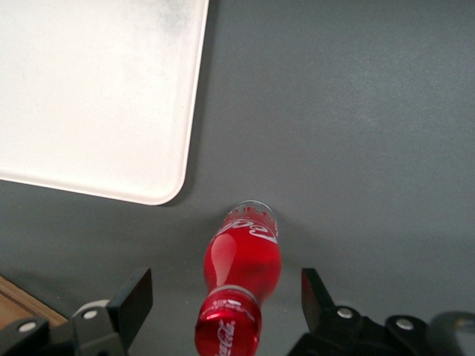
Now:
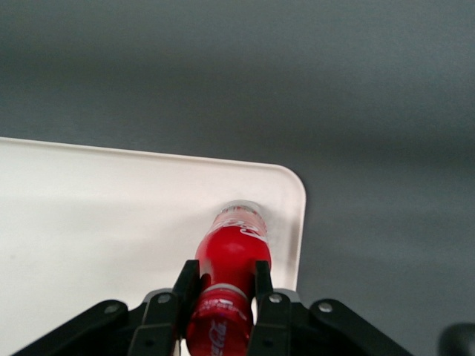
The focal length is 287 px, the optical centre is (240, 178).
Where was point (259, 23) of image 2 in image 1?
out of view
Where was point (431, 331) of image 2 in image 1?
[344, 128]
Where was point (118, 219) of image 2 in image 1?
out of view
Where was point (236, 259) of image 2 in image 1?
moved
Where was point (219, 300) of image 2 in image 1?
moved
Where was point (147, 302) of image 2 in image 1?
on the gripper
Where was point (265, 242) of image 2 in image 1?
moved
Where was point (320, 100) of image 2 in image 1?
out of view
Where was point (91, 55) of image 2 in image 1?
out of view
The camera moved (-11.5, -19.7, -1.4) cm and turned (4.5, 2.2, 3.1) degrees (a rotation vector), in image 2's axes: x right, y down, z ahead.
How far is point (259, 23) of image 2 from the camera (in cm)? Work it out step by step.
In image 1: out of view, so can't triangulate
Depth by eye ≈ 30.4 cm
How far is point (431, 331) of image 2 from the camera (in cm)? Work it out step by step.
In image 1: (344, 128)
Lens distortion: small
Corrected for the turn = (344, 128) rotated by (-4.5, -2.2, -3.1) degrees = (328, 146)
Shift in y = 146 - 331 = -185 px
Pixels from centre = 146 - 178 = -32 px
Depth = (focal length * move down - pixels from centre * move ahead) / shift = (287 * (-19.7) - (-32) * (-1.4)) / (-185) = (-5653.9 - 44.8) / (-185) = -5698.7 / (-185) = 30.8 cm
